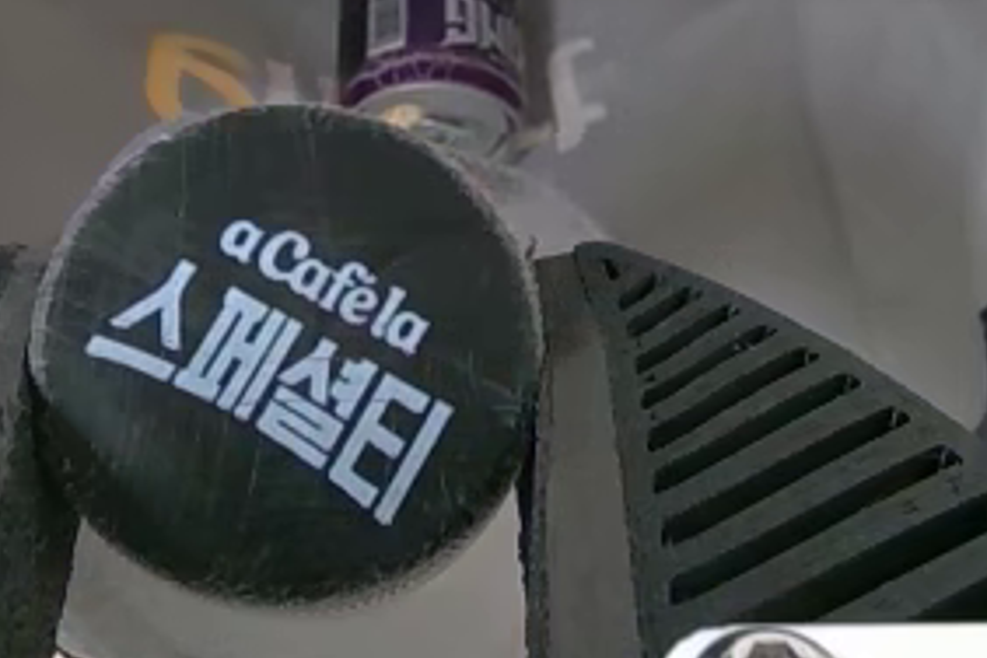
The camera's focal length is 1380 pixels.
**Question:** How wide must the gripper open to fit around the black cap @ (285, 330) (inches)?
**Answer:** Approximately 1.5 in.

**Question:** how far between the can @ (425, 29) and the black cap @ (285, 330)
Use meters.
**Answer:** approx 0.308 m

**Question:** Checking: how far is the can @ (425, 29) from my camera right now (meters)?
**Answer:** 0.402 m from the camera.

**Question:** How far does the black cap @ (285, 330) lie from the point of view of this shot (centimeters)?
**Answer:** Close to 9.9 cm.

